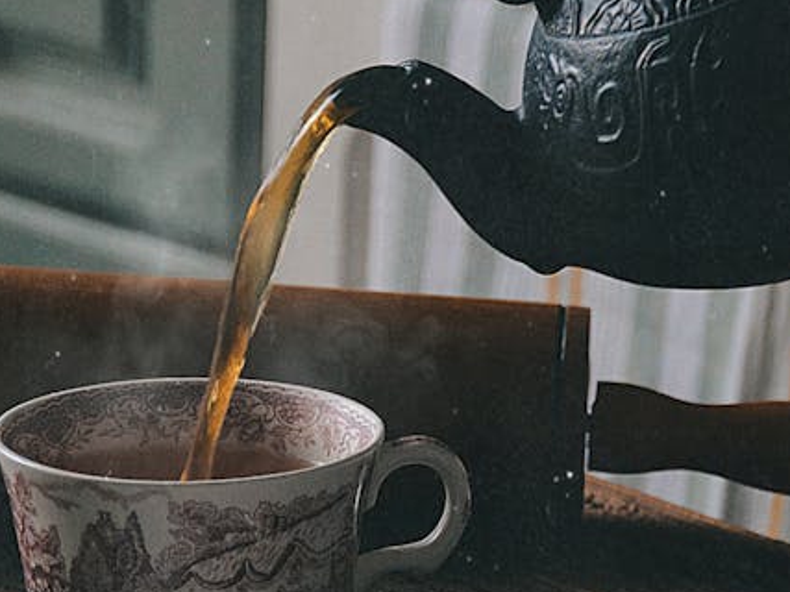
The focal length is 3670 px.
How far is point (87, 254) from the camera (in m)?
0.947
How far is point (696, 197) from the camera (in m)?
0.811
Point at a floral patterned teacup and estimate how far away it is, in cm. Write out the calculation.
Position in the image: (204, 531)
Opposite edges: (21, 531), (470, 498)
Apparent size = √((470 − 21)² + (531 − 498)²) = 450 px
Actual size ≈ 10.6 cm
Depth = focal length × actual size ÷ apparent size = 3670 × 10.6 ÷ 450 = 86.4 cm
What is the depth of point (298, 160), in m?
0.900
